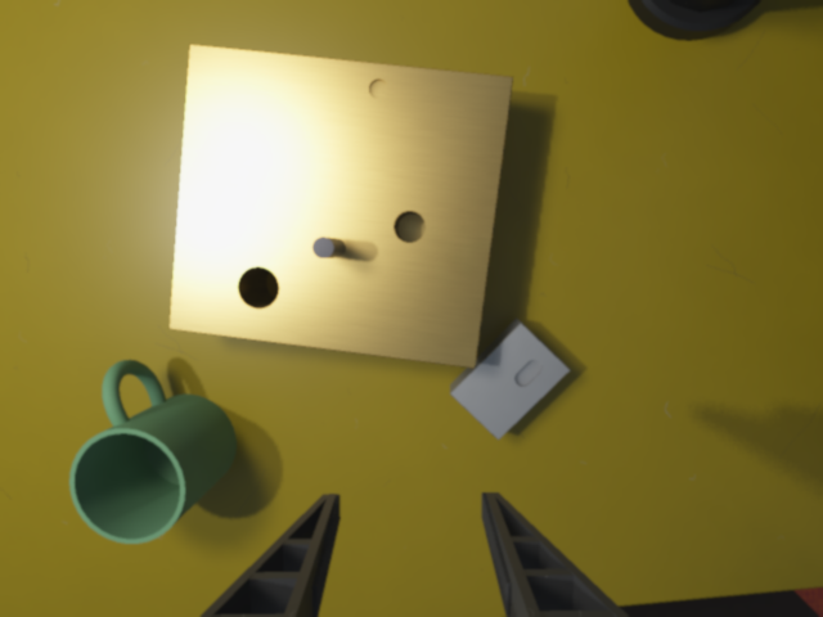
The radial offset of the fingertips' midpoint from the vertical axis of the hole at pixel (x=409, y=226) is 8 cm.
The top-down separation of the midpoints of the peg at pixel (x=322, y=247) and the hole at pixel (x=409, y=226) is 5 cm.
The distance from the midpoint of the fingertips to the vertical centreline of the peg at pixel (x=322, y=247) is 9 cm.
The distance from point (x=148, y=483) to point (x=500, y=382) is 26 cm.
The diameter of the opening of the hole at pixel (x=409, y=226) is 2 cm.
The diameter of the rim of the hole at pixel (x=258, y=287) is 3 cm.
